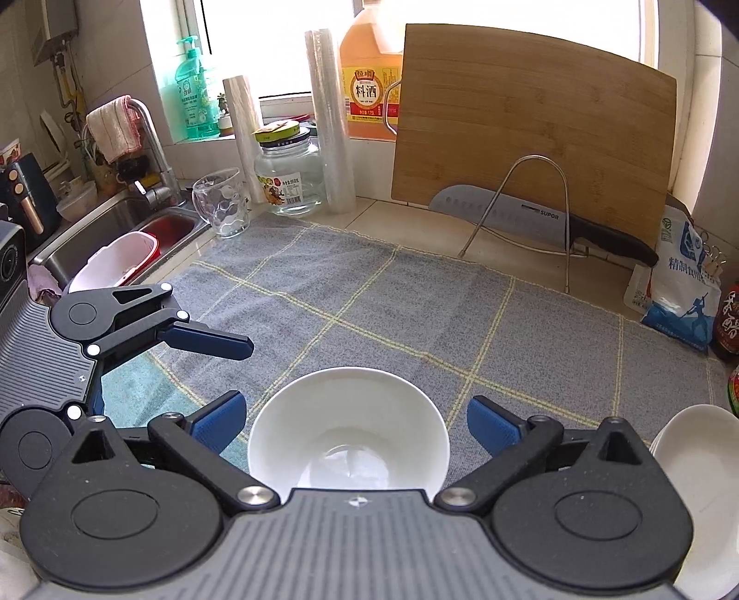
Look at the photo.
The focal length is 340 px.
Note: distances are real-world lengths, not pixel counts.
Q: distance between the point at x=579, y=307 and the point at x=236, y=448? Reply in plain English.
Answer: Straight-line distance, the point at x=579, y=307 to the point at x=236, y=448: 388 mm.
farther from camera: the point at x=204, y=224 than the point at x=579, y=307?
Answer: Yes
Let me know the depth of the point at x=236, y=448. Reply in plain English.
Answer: The point at x=236, y=448 has a depth from the camera of 265 mm.
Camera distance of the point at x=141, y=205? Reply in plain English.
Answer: Looking through the camera, the point at x=141, y=205 is about 885 mm away.
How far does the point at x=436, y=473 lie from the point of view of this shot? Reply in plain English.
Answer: From the lens, the point at x=436, y=473 is about 170 mm away.
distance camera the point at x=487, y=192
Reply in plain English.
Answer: From the viewpoint of this photo, the point at x=487, y=192 is 370 mm away.
